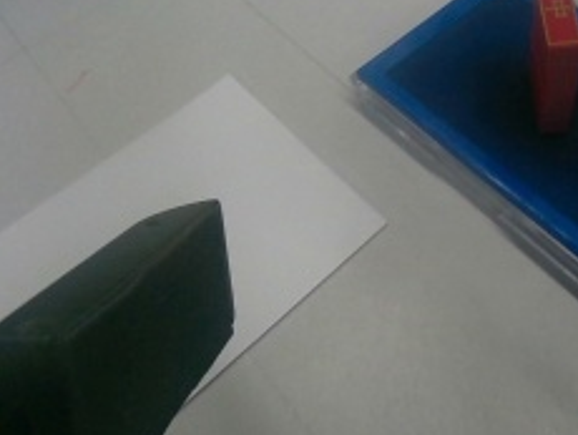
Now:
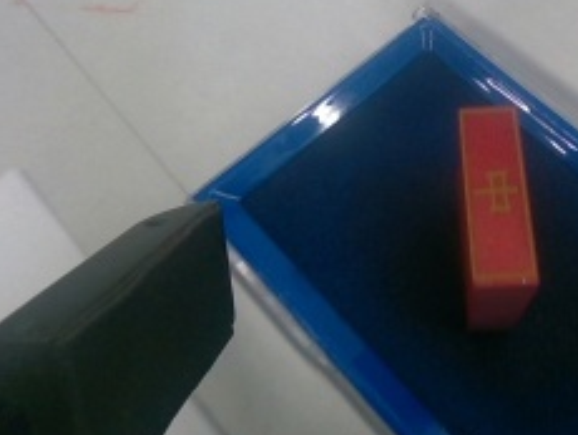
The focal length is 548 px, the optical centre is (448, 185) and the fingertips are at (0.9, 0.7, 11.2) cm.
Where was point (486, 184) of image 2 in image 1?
[552, 5]
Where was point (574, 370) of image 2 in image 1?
out of view
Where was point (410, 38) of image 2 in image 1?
out of view
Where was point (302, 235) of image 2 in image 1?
[427, 89]
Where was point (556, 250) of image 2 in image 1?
out of view
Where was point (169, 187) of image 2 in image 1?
[330, 80]
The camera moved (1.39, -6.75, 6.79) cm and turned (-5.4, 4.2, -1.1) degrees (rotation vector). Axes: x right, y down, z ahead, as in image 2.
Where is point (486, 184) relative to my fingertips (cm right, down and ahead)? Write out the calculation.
Same point in image 1: (552, 5)
Lens distortion: small
Corrected for the turn = (552, 5) rotated by (5.4, -4.2, 1.1) degrees = (518, -50)
Parallax in y = -50 - 184 = -234 px
Pixels from centre = -50 - 185 = -235 px
Depth = (focal length * move down - pixels from centre * move ahead) / parallax = (548 * (-6.75) - (-235) * 6.79) / (-234) = (-3699 - (-1595.65)) / (-234) = -2103.35 / (-234) = 9.0 cm
Right of the camera = (x - centre x) * depth / focal length = (486 - 448) * 9.0 / 548 = 0.6 cm
Down from the camera = (y - centre y) * depth / focal length = (184 - 185) * 9.0 / 548 = 0.0 cm
From the fingertips = (right, down, depth) - fingertips = (0.6, 0.0, 9.0) - (0.9, 0.7, 11.2) = (-0.3, -0.7, -2.2) cm
Would closing now pinch that exact spot? maybe
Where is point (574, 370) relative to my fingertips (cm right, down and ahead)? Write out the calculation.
Same point in image 1: out of view, so can't triangulate
Estimated depth ~ 11.8 cm
Right of the camera = (x - centre x) * depth / focal length = (574 - 448) * 11.8 / 548 = 2.7 cm
Down from the camera = (y - centre y) * depth / focal length = (370 - 185) * 11.8 / 548 = 4.0 cm
From the fingertips = (right, down, depth) - fingertips = (2.7, 4.0, 11.8) - (0.9, 0.7, 11.2) = (1.8, 3.3, 0.6) cm
Would closing now pinch that exact spot? no
